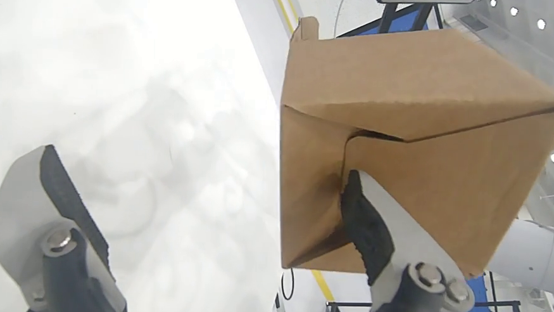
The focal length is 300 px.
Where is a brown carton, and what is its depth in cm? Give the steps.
Location: (453, 130)
Edges: (280, 141), (544, 164)
Size in the image = sqrt((544 - 280)**2 + (164 - 141)**2) = 265 px
Real size ~ 8.5 cm
Depth = focal length * real size / size in the image = 300 * 8.5 / 265 = 9.6 cm
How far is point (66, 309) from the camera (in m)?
0.062
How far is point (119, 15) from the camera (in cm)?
31.9
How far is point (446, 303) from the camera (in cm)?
7.6
